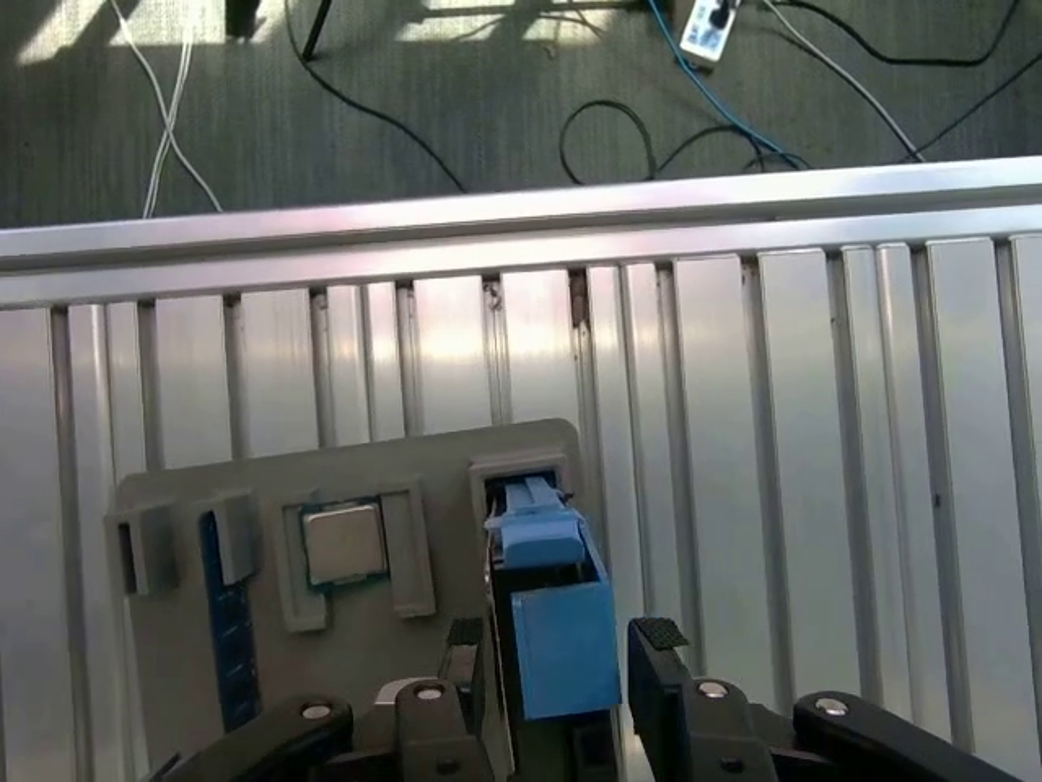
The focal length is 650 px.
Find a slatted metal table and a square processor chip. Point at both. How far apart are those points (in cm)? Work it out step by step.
Slatted metal table: at (814, 491), depth ~ 29.6 cm
Square processor chip: at (345, 543), depth ~ 27.4 cm
Difference in the image plane ~ 21.0 cm
Depth difference = 29.6 - 27.4 = 2.2 cm
Straight-line distance = sqrt(difference in the image plane**2 + depth difference**2) = sqrt(21.0**2 + 2.2**2) = 21.1 cm
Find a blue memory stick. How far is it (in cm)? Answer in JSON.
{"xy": [230, 626], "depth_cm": 26.6}
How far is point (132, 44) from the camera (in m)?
1.145
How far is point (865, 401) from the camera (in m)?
0.297
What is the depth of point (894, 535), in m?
0.295
